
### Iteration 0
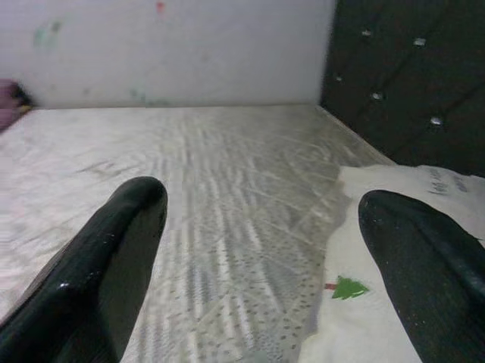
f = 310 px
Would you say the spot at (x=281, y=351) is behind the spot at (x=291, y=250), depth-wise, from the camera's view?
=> no
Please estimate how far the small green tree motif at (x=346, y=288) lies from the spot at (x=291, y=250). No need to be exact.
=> 22cm
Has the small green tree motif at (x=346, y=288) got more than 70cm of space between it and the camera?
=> no
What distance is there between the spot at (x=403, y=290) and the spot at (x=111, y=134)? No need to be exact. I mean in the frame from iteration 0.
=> 110cm
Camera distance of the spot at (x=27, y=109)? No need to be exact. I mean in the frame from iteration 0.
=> 118cm

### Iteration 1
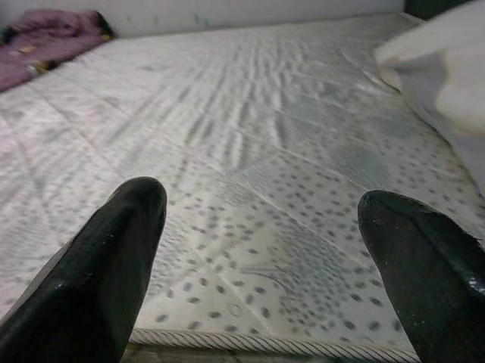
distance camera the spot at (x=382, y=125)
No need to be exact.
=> 48cm
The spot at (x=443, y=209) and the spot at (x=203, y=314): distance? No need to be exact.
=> 26cm

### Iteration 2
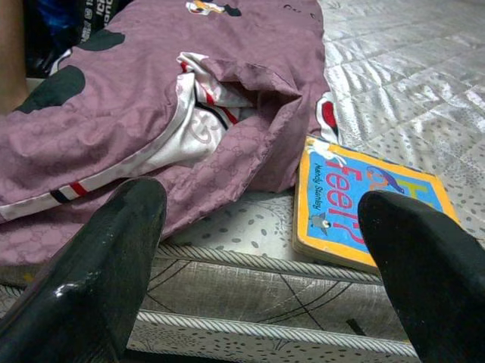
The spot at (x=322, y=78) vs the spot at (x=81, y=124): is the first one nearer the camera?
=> no

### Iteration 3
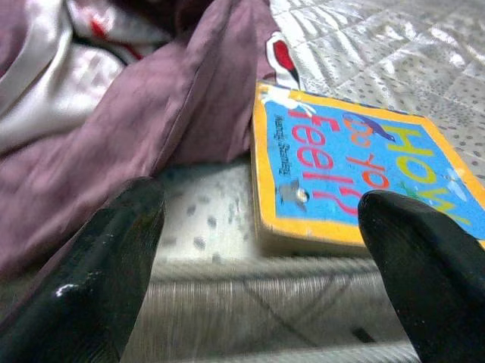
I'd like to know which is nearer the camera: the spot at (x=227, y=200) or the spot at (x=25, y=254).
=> the spot at (x=25, y=254)
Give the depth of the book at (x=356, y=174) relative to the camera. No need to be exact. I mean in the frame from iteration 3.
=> 21cm
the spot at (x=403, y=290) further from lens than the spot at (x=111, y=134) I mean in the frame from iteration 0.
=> no
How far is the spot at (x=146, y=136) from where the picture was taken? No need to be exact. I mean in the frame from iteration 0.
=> 105cm
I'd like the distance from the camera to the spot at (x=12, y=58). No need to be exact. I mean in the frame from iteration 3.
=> 15cm
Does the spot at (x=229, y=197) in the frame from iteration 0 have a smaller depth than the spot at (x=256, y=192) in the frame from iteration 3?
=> no
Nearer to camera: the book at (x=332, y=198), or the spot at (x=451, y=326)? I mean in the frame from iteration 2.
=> the spot at (x=451, y=326)
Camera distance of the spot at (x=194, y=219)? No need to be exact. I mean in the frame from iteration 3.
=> 19cm
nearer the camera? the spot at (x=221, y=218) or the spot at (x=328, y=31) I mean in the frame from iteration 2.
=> the spot at (x=221, y=218)
